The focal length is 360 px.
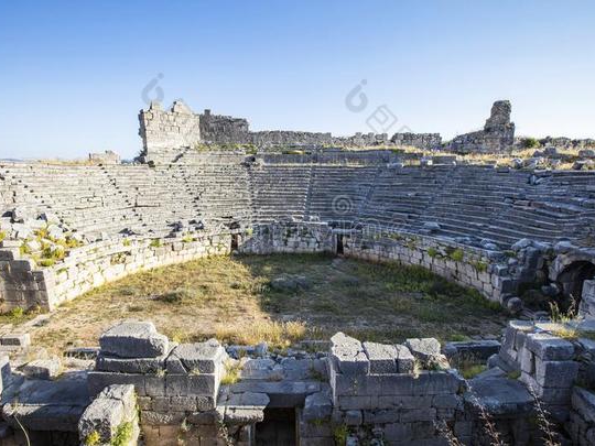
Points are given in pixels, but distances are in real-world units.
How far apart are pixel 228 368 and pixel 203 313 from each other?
13.5ft

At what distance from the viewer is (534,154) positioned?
18062 mm

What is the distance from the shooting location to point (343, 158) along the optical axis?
818 inches

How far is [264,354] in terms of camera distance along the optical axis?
6.13 meters

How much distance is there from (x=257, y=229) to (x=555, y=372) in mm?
10991

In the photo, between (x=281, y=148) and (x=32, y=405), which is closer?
(x=32, y=405)

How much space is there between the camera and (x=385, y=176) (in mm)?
17045

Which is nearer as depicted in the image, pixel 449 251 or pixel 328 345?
pixel 328 345

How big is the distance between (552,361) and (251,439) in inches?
152

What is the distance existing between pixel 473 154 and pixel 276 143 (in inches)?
485

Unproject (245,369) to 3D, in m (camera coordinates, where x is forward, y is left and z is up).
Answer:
(5.17, 0.75, -2.10)

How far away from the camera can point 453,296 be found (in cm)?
1016

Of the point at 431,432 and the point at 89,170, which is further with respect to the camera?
the point at 89,170

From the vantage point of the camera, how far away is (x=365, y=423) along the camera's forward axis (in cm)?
440

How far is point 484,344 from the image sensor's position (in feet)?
22.3

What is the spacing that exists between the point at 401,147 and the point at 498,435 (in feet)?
67.4

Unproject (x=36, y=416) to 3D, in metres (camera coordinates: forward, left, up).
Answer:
(4.33, 3.17, -2.36)

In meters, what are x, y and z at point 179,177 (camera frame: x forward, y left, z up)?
(17.31, 5.72, 2.18)

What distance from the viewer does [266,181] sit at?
18028mm

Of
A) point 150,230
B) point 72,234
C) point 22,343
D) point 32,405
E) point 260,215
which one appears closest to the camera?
point 32,405

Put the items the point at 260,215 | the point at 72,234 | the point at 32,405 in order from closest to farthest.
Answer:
the point at 32,405 < the point at 72,234 < the point at 260,215

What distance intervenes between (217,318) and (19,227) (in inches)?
253

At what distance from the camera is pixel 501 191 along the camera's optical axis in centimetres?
1325
